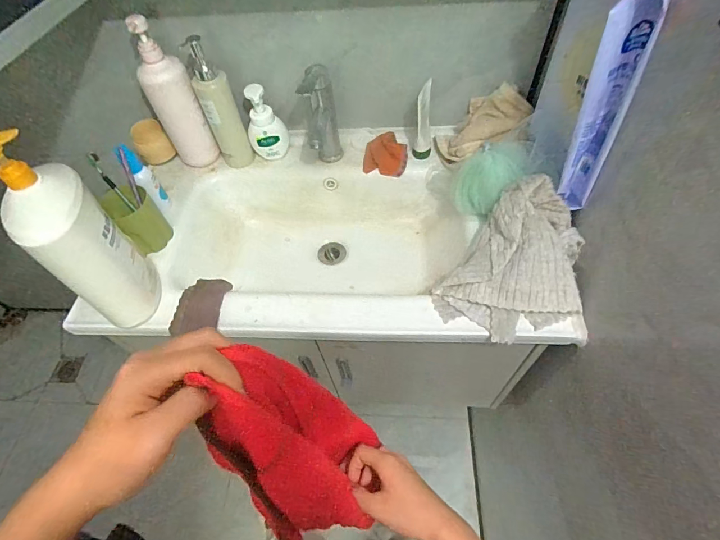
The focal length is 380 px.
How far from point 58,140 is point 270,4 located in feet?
1.816

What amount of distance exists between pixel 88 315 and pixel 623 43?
0.853 meters

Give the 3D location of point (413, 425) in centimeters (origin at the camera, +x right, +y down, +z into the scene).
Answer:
(17.7, 51.5, 126.9)

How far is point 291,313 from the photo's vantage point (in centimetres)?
60.8

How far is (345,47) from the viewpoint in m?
0.701

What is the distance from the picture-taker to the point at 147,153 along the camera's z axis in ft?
2.715

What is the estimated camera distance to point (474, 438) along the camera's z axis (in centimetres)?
120.4

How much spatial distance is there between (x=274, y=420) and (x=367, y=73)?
679mm

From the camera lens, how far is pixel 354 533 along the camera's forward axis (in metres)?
1.042

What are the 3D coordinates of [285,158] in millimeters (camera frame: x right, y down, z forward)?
(-159, -240, 822)

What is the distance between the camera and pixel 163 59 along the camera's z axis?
0.673 metres

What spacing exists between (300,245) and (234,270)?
158mm

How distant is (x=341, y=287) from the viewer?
0.792 meters

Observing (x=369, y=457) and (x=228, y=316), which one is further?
(x=228, y=316)

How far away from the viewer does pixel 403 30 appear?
686mm

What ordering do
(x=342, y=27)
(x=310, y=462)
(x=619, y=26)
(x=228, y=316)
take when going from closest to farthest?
1. (x=310, y=462)
2. (x=619, y=26)
3. (x=228, y=316)
4. (x=342, y=27)

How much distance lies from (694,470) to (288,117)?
0.813 metres

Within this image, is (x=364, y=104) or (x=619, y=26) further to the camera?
(x=364, y=104)

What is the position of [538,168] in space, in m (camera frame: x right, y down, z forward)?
(0.285, -0.163, 0.612)

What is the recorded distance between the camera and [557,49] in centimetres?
55.3

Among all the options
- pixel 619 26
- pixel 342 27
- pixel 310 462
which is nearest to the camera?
pixel 310 462

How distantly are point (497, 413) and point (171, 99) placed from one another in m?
1.029
